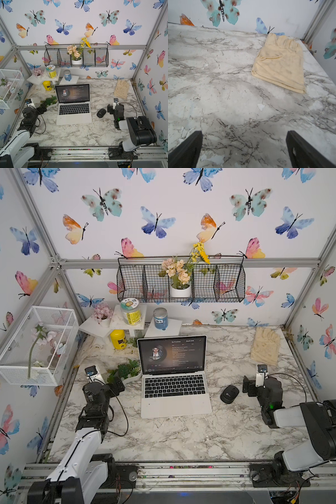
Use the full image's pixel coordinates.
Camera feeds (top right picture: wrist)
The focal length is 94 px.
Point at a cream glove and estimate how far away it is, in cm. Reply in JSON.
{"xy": [281, 64], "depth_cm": 26.5}
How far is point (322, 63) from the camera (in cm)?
37.2
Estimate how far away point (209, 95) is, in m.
0.190
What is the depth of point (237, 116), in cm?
17.1
